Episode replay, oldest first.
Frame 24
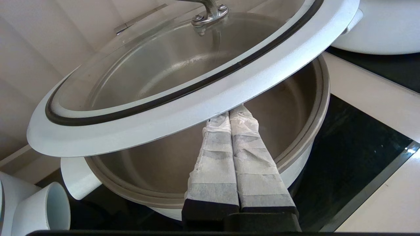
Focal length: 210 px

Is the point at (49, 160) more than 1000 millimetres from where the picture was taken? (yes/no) no
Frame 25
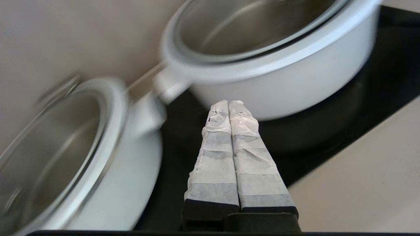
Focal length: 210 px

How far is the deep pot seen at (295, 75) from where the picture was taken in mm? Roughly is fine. about 250 millimetres
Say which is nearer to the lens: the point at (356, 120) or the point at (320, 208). the point at (320, 208)
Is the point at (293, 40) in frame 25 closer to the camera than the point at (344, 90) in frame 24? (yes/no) yes
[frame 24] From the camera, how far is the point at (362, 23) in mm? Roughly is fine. about 333 millimetres
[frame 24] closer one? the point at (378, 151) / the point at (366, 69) the point at (378, 151)
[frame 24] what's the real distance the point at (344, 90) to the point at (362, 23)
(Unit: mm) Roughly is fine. about 105 millimetres
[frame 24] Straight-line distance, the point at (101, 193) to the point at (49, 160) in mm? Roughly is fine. about 181 millimetres
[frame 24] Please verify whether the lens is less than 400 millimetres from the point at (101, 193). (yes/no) yes
